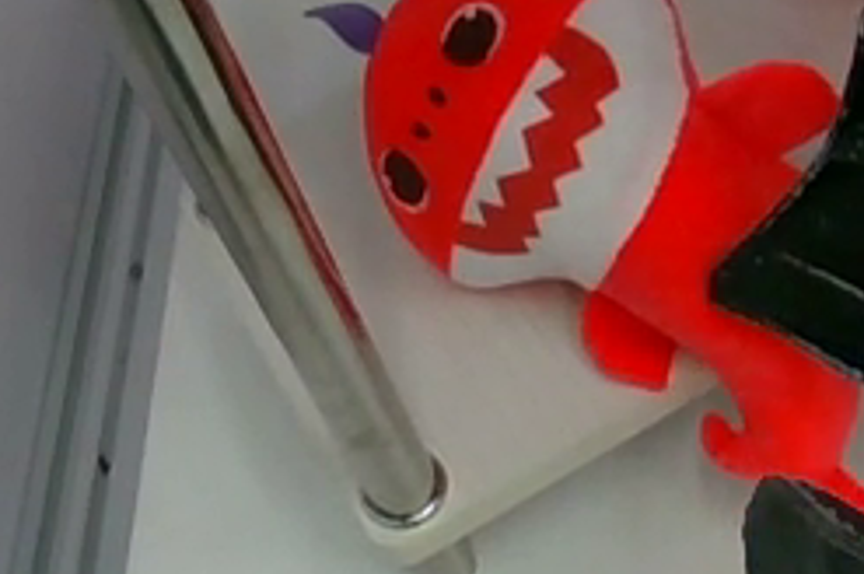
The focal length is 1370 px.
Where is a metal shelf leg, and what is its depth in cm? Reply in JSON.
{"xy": [190, 78], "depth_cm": 29.2}
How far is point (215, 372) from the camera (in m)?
0.60
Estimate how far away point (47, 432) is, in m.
0.64
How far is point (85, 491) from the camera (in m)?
0.61
